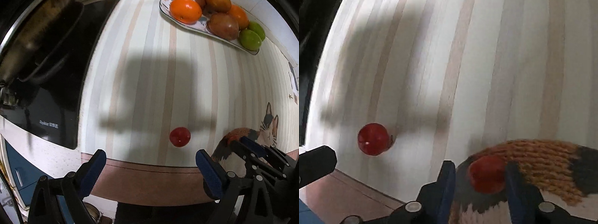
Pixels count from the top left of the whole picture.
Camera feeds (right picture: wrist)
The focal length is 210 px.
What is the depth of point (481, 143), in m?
0.15
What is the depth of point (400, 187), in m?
0.17
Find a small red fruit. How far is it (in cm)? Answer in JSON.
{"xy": [487, 174], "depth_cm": 12.8}
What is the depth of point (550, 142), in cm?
13.9
